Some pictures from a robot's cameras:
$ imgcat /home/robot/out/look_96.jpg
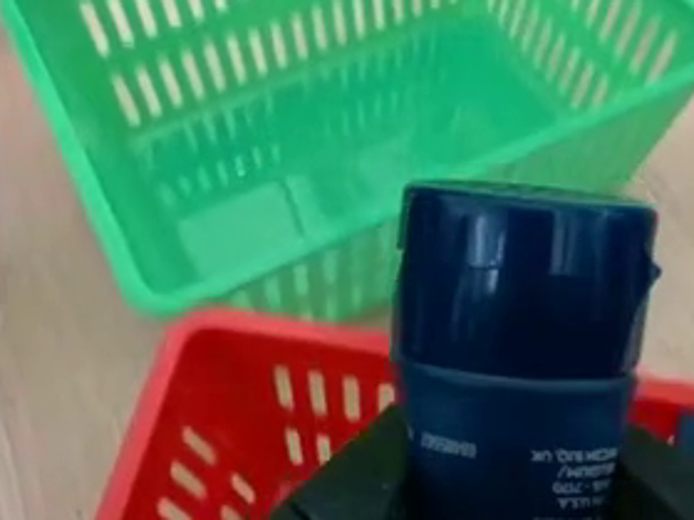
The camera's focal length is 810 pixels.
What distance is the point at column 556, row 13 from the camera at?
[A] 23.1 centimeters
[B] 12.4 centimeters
A
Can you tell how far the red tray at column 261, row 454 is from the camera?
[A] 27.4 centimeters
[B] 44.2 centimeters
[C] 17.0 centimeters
C
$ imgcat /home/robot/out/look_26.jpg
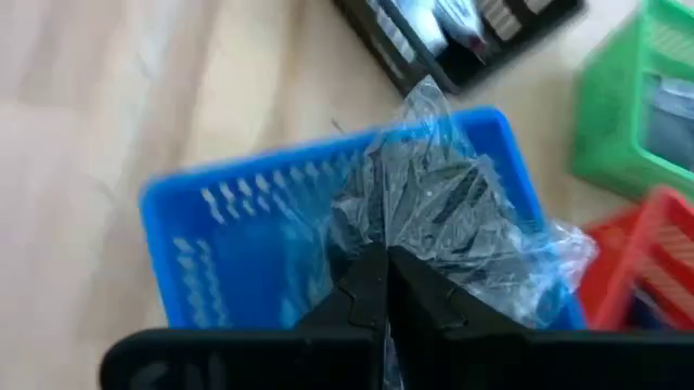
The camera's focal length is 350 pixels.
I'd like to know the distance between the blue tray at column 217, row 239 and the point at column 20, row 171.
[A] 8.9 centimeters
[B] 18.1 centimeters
A
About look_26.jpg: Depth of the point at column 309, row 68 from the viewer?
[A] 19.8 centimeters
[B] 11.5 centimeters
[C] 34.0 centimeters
A
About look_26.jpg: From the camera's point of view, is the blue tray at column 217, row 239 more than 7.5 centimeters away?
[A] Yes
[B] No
A
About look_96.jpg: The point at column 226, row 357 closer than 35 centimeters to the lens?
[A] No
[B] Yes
B
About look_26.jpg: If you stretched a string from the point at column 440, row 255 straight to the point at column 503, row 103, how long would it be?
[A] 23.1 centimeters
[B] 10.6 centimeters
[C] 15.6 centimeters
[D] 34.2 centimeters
C
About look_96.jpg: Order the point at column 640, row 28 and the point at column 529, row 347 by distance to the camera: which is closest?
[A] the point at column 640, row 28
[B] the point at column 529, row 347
B
